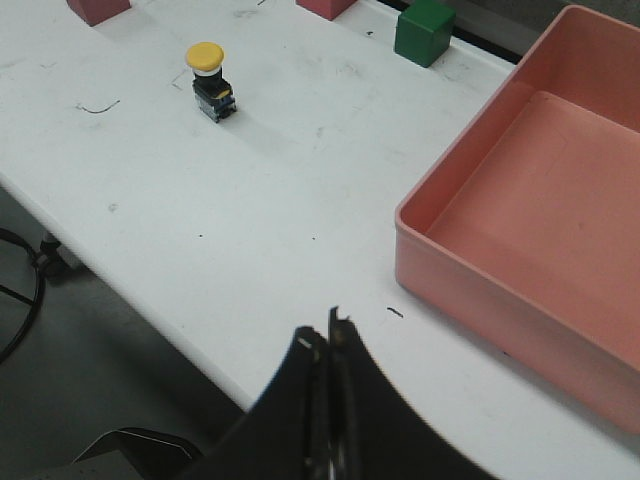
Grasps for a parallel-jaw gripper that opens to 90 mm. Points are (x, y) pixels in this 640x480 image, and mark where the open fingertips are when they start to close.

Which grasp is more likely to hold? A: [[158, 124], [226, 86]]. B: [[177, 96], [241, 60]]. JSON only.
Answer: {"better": "B", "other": "finger_hits_object"}

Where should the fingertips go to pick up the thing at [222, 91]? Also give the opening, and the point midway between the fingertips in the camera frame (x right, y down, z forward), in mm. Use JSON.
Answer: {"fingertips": [[182, 84], [238, 72]], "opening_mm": 58, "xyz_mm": [-110, -155, 510]}

